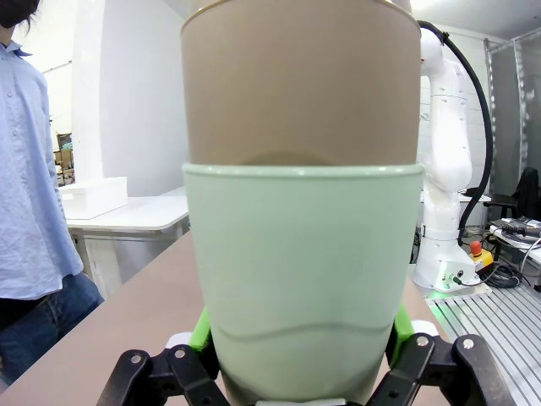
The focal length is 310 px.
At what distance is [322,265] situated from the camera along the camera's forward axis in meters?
0.076

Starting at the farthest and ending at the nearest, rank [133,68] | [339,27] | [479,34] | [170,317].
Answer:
[479,34] > [133,68] > [170,317] > [339,27]

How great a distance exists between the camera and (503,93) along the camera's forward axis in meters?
2.981

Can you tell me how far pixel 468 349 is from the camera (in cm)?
8.2

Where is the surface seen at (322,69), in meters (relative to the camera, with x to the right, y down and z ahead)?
(0.012, -0.032, 0.065)

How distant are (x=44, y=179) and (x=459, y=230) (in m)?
1.064

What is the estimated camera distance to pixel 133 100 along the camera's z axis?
2.087m

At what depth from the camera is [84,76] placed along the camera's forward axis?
5.284 feet

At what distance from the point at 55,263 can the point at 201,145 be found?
2.164ft

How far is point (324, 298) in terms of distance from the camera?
79mm

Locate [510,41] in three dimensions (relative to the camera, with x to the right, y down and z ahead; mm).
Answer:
(3098, -2155, 2630)

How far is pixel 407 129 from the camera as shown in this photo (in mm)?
78

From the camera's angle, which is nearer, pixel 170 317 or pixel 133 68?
pixel 170 317

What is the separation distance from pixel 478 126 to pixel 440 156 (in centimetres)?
353.4

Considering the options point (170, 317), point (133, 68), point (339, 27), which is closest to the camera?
point (339, 27)

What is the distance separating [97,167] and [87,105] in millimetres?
414

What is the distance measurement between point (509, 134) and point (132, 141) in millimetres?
4190

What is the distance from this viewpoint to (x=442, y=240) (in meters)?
0.759

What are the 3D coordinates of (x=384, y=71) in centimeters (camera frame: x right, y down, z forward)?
(2.8, -3.4, 6.8)

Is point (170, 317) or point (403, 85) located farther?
point (170, 317)

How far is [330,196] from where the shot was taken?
70 mm

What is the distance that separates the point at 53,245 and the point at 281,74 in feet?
2.241

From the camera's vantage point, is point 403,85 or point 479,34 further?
point 479,34
